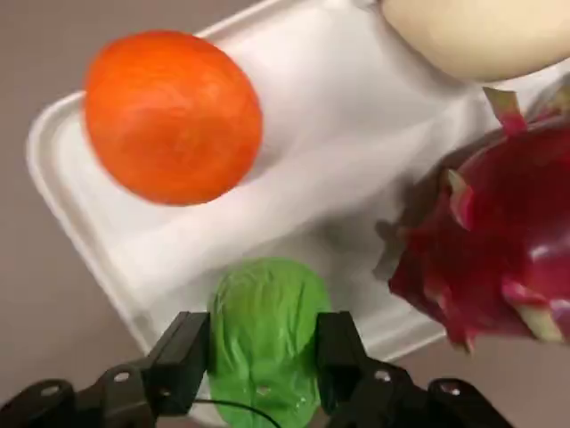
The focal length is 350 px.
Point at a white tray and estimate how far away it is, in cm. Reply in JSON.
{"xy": [361, 118], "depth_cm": 19.4}
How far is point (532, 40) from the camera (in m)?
0.138
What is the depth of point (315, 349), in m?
0.131
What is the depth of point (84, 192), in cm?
19.2
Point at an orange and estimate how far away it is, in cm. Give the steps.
Location: (173, 111)
Endpoints: (85, 118), (261, 118)
Apparent size = 261 − 85 = 176 px
Physical size ≈ 6.6 cm
Depth = focal length × physical size ÷ apparent size = 350 × 6.6 ÷ 176 = 13.1 cm
